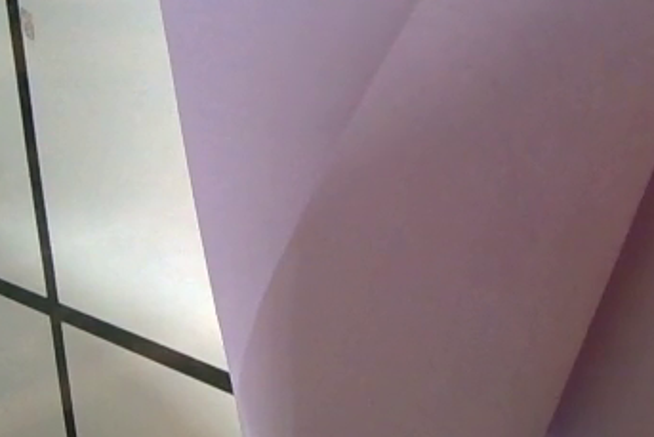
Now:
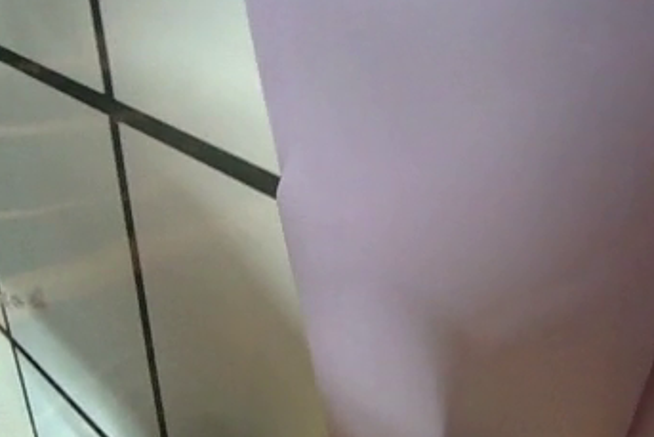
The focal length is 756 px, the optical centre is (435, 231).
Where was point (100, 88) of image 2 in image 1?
[42, 292]
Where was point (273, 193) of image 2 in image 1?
[221, 389]
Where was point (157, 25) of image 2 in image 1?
[107, 247]
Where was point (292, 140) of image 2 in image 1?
[241, 347]
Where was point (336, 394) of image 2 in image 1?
out of view
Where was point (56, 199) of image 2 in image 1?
out of view
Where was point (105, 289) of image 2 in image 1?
out of view
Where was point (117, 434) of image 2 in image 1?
out of view
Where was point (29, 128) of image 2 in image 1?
out of view
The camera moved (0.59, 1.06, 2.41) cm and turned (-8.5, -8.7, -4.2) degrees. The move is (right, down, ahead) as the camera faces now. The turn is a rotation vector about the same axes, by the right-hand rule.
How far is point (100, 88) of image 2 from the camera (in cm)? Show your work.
Match in image 1: (42, 292)
Lens distortion: small
Without the rotation = (42, 292) rotated by (8.5, 8.7, 4.2) degrees = (178, 156)
Parallax in x = 178 - 100 = 78 px
Pixels from centre = 178 - 435 = -257 px
Depth = (focal length · move right - pixels from centre · move ahead) / parallax = (756 · 0.59 - (-257) · 2.41) / 78 = (446.04 - (-619.37)) / 78 = 1065.41 / 78 = 13.7 cm
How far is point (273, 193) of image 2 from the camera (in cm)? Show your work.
Match in image 1: (221, 389)
Lens distortion: small
Without the rotation = (221, 389) rotated by (8.5, 8.7, 4.2) degrees = (337, 260)
Parallax in y = 260 - 193 = 67 px
Pixels from centre = 260 - 231 = 29 px
Depth = (focal length · move down - pixels from centre · move ahead) / parallax = (756 · 1.06 - 29 · 2.41) / 67 = (801.36 - 69.89) / 67 = 731.47 / 67 = 10.9 cm
